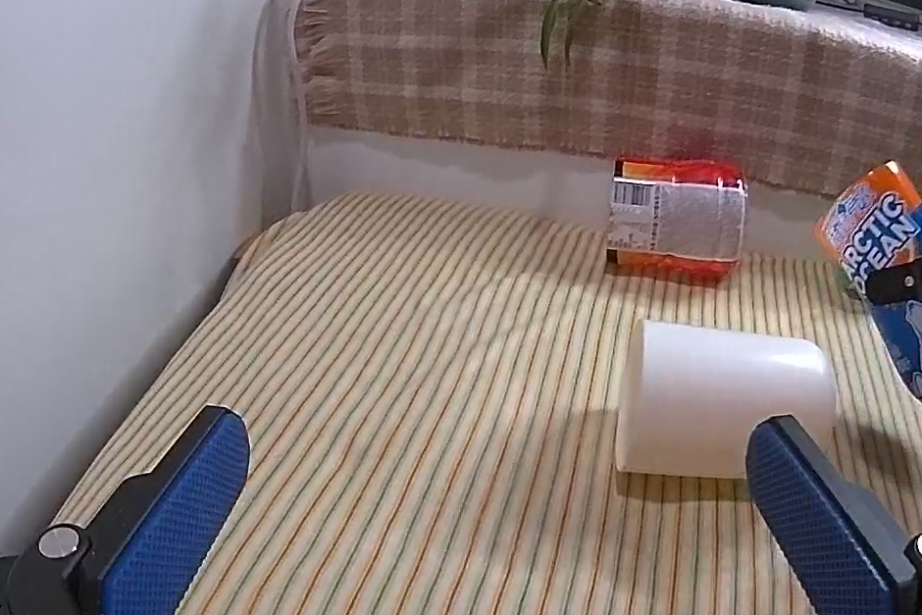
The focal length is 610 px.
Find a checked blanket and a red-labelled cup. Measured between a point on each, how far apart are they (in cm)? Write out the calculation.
Checked blanket: pixel (686, 85), depth ≈ 42.2 cm
Red-labelled cup: pixel (675, 230), depth ≈ 40.0 cm
Offset in the image plane ≈ 11.0 cm
Depth offset = 42.2 - 40.0 = 2.2 cm
Straight-line distance = √(offset in the image plane² + depth offset²) = √(11.0² + 2.2²) = 11.2 cm
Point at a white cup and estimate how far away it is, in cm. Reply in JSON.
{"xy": [725, 399], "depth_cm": 24.1}
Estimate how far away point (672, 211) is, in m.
0.399
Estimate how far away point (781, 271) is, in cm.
44.9
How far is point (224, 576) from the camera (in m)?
0.212
